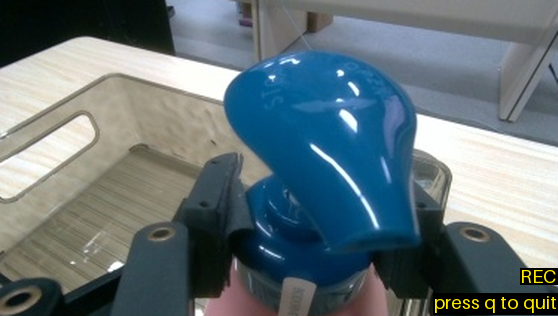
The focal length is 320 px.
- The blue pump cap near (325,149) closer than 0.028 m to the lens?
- no
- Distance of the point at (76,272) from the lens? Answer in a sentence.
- The point at (76,272) lies at roughly 0.213 m from the camera.
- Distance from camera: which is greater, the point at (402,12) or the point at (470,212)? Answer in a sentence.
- Measured from the camera, the farther of the point at (402,12) and the point at (470,212) is the point at (402,12).
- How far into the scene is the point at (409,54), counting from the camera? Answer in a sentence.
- The range from the camera to the point at (409,54) is 1.815 m.
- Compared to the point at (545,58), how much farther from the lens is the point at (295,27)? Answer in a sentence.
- Taking the point at (545,58) as the reference, the point at (295,27) is farther away by 0.540 m.
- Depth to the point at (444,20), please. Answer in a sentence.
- The point at (444,20) has a depth from the camera of 1.217 m.
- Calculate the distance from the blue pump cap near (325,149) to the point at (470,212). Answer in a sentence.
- In the real scene, the blue pump cap near (325,149) and the point at (470,212) are separated by 0.238 m, point to point.
